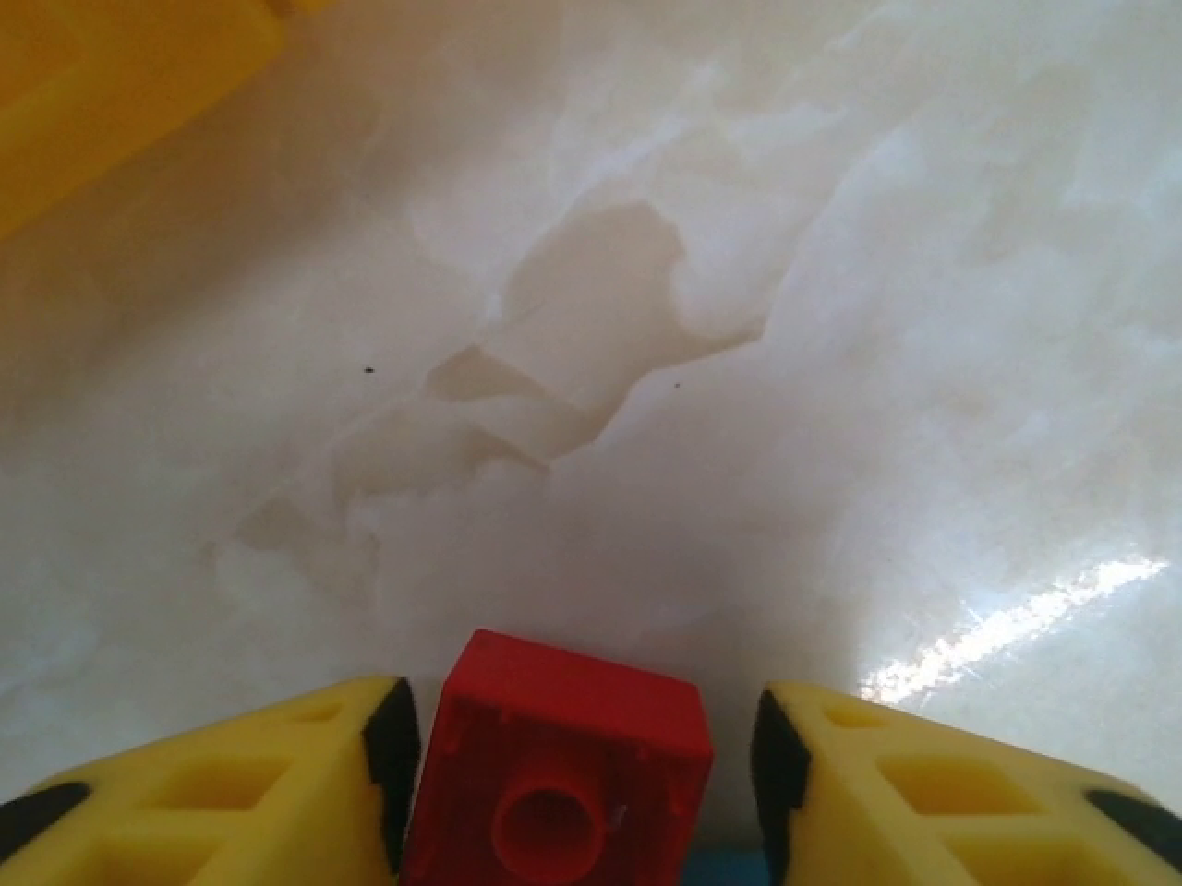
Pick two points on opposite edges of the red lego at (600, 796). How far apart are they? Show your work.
Actual size ≈ 3.2 cm
Edge pixels: (427, 753), (695, 820)
Size in pixels = sqrt((695 - 427)^2 + (820 - 753)^2) = 276 px
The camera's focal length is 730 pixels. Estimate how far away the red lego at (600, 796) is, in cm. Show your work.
Distance from the camera = focal length * actual size / size in pixels = 730 * 3.2 / 276 = 8.5 cm
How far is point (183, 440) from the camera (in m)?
0.11
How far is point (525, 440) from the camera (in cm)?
10.3
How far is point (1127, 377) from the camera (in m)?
0.10
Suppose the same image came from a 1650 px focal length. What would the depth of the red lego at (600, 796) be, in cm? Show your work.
Distance from the camera = focal length * actual size / size in pixels = 1650 * 3.2 / 276 = 19.1 cm
